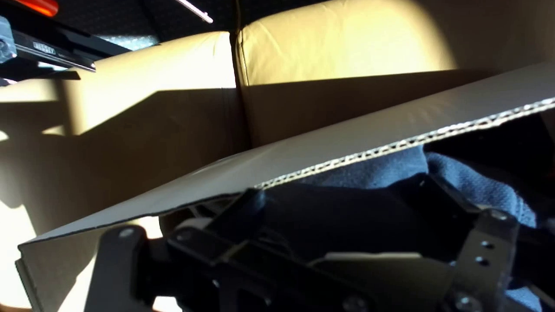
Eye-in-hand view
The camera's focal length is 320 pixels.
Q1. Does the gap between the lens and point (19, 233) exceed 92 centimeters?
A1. Nope.

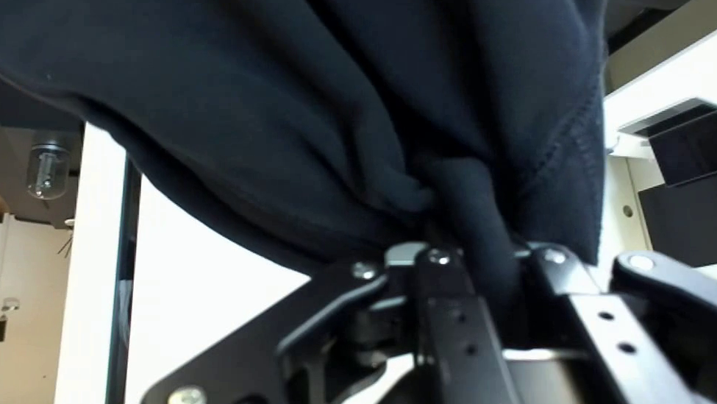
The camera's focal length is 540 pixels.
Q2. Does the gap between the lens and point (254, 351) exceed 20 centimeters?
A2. Nope.

